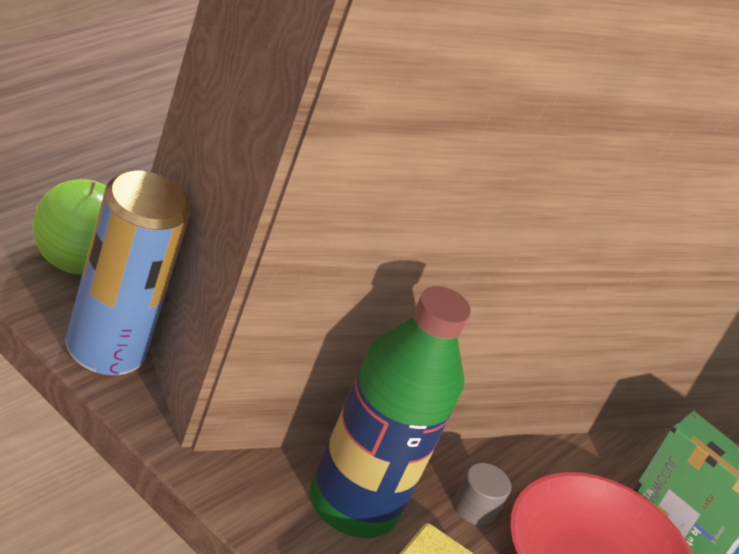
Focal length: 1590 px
Q: does the camera sit more than 70 inches from the can at (127,272)
A: Nope
Q: Give me the range from the camera to the point at (408,438). Report lengths in inches.
A: ~36.6 inches
Q: Where along the depth axis is the cylinder at (482,494), counting from the camera, in inches?
A: ~39.7 inches
